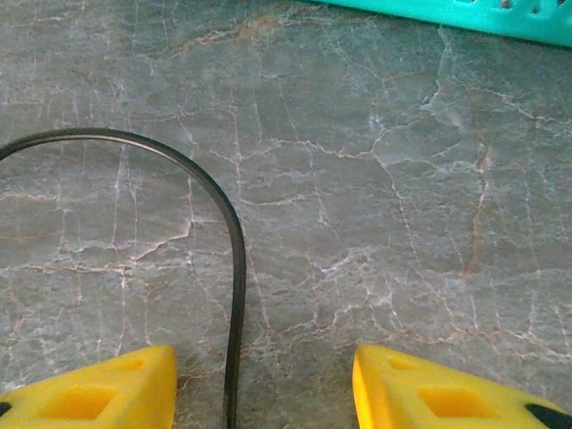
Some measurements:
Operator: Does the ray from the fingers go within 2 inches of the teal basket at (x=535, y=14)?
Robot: no
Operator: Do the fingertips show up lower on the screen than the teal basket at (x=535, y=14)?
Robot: yes
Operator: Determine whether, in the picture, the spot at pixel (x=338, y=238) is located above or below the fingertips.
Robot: above
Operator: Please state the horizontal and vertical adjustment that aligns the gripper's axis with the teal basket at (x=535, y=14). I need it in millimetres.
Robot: right 78 millimetres, then up 78 millimetres
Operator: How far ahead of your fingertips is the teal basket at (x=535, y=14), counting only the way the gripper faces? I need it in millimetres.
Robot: about 55 millimetres
